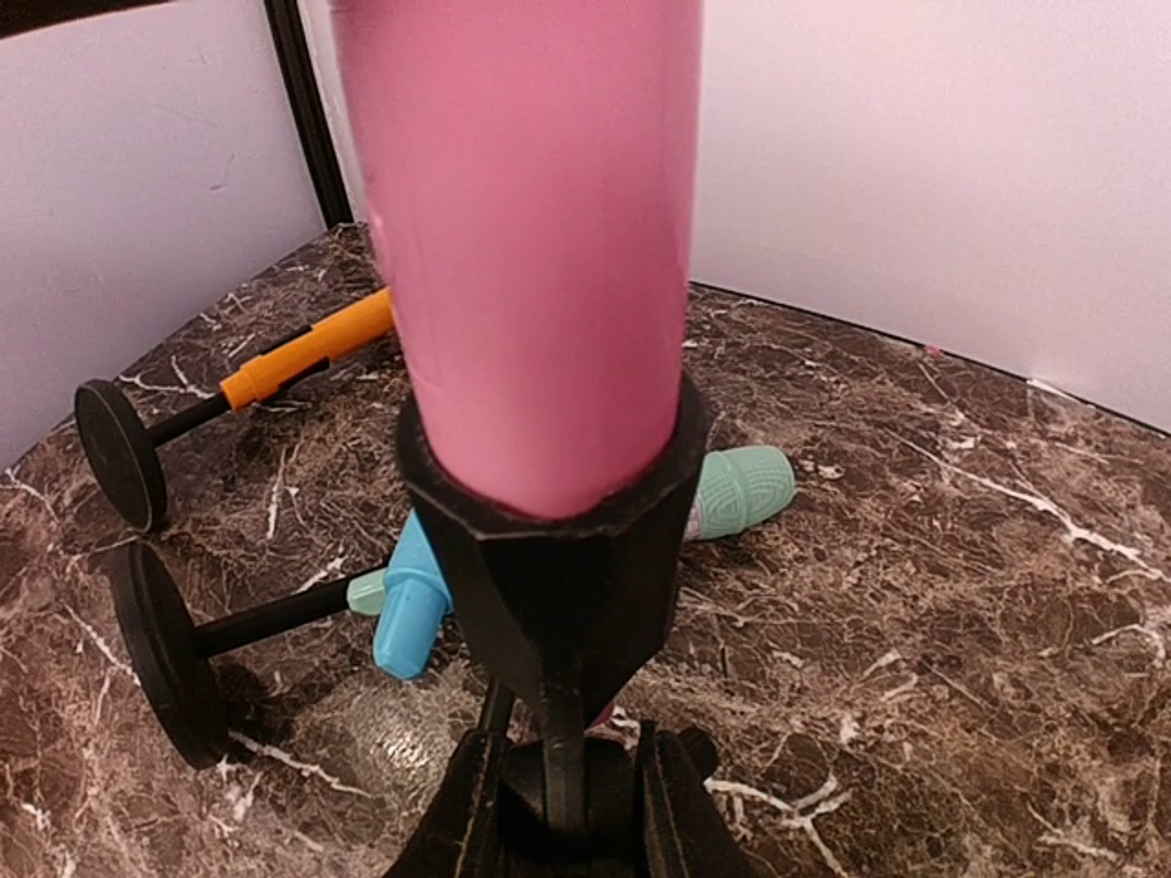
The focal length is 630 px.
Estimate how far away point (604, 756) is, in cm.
8.1
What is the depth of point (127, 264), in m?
0.56
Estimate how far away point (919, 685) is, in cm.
25.4
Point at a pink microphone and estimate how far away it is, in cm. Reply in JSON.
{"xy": [526, 127], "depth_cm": 4.4}
